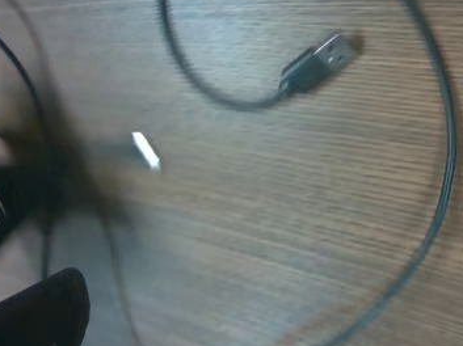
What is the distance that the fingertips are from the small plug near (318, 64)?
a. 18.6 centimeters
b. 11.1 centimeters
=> b. 11.1 centimeters
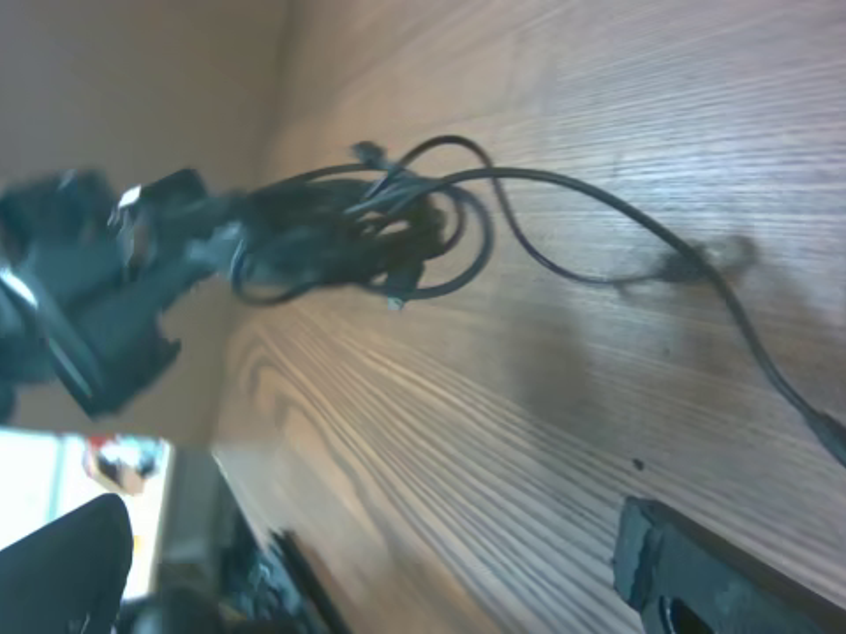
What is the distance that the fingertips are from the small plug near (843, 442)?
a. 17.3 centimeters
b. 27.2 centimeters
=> a. 17.3 centimeters
